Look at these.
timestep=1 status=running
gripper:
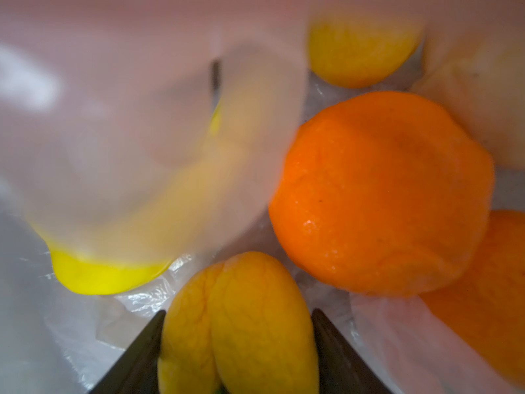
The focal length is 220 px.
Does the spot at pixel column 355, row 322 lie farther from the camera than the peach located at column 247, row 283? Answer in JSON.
{"value": true}
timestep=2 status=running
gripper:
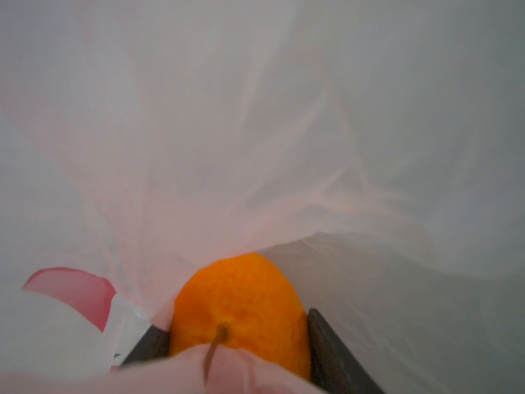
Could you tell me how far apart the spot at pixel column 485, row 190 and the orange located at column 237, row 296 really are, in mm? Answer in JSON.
{"value_mm": 138}
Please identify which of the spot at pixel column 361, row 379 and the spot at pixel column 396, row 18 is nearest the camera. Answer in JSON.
{"value": "spot at pixel column 361, row 379"}
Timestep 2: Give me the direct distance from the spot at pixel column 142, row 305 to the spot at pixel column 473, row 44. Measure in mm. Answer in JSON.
{"value_mm": 268}
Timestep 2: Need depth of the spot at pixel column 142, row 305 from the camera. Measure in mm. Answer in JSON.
{"value_mm": 149}
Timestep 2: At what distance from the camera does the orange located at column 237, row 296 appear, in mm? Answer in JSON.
{"value_mm": 83}
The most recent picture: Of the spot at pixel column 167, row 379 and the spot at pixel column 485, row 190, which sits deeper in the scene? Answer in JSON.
{"value": "spot at pixel column 485, row 190"}
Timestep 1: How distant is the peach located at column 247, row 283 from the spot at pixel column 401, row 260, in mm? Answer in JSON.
{"value_mm": 50}
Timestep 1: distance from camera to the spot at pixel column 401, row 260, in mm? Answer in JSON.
{"value_mm": 73}
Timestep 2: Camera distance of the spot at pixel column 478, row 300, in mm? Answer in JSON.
{"value_mm": 116}
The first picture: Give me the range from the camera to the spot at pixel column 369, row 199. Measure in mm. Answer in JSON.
{"value_mm": 72}
